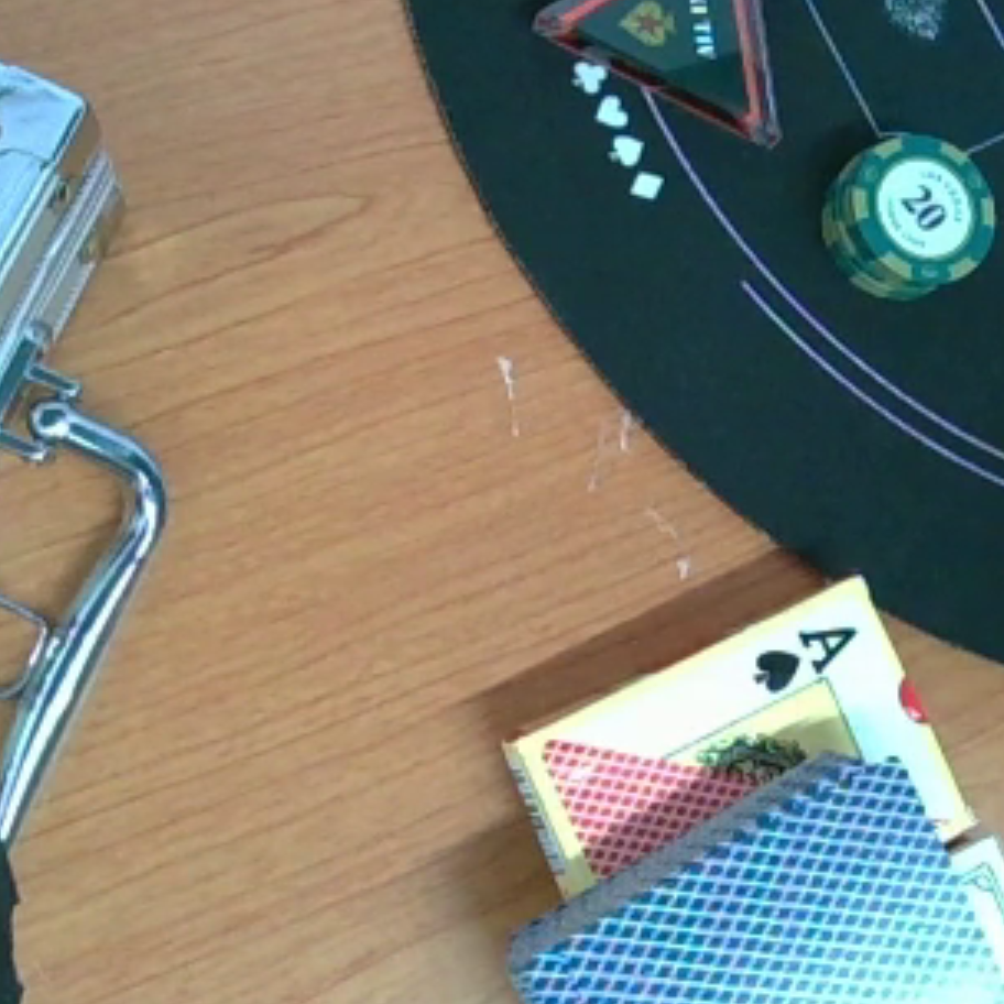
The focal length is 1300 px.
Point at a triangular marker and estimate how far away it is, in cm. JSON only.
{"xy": [672, 21], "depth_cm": 34.2}
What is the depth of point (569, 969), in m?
0.264
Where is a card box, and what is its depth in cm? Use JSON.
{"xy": [695, 751], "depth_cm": 29.4}
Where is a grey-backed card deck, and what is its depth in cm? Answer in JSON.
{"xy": [761, 959], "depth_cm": 27.2}
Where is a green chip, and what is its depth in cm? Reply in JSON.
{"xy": [913, 213], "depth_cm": 33.2}
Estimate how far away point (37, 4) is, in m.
0.311
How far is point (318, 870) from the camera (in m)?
0.289
